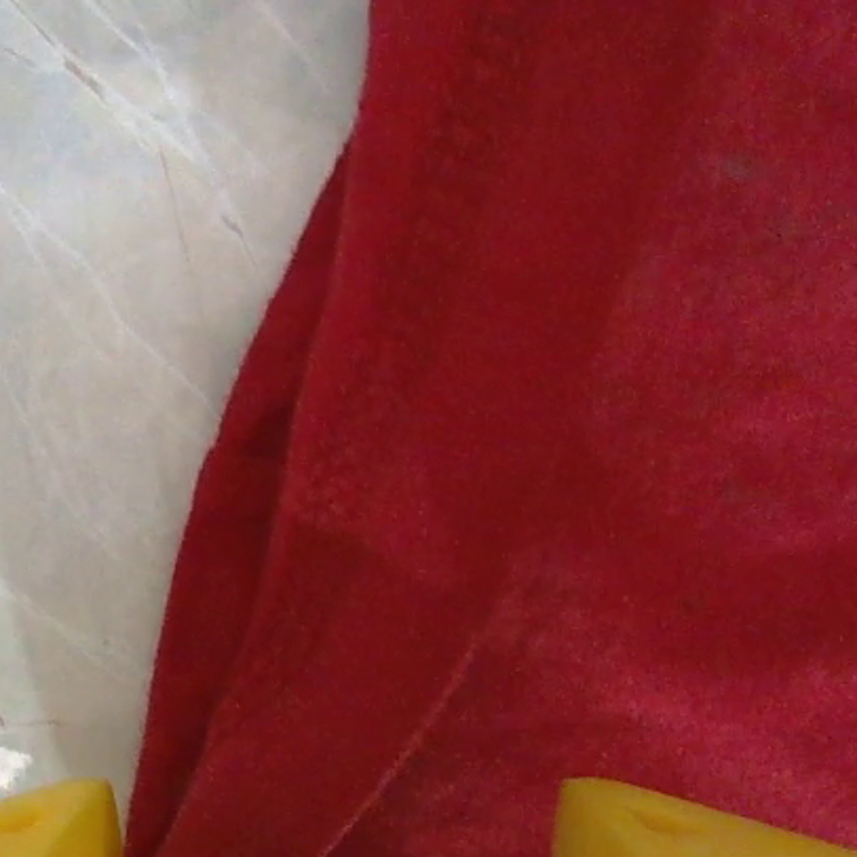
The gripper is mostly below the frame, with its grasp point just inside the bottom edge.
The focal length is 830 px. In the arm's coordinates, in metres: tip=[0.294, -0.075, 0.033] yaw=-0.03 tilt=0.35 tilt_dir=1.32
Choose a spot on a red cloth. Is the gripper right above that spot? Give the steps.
Red cloth: at (611, 465)
Spot straight below the gripper: (331, 796)
Error right in the image ≈ 0.034 m
Error up in the image ≈ 0.039 m
Image right, in the arm's axes = (cos(yaw), sin(yaw)) = (cos(-0.03), sin(-0.03)) = (1.000, -0.030)
Image up, in the arm's axes = (-sin(yaw), cos(yaw)) = (0.030, 1.000)
Move = error right * image right + error up * image up = 0.034 * (1.000, -0.030) + 0.039 * (0.030, 1.000) = (0.035, 0.038) m
Target = tip + move = (0.294, -0.075) + (0.035, 0.038) = (0.329, -0.037) m
Length of the move = sqrt(0.035^2 + 0.038^2) = 0.052 m
Lined up (within 0.02 m)? 0.052 >= 0.02, so no
